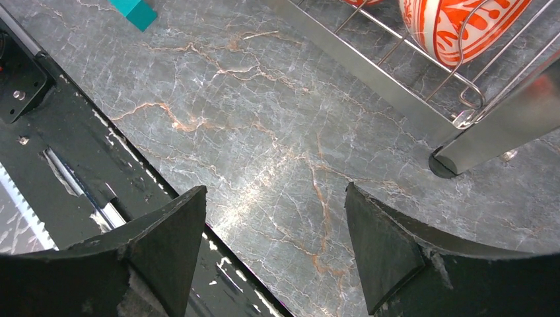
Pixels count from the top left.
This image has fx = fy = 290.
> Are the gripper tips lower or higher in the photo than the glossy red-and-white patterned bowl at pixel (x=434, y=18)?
lower
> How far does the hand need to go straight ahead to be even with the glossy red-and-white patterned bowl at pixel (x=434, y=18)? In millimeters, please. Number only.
50
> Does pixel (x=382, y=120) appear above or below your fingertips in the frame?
above
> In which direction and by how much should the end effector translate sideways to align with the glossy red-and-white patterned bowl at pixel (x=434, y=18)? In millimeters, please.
73 to the right
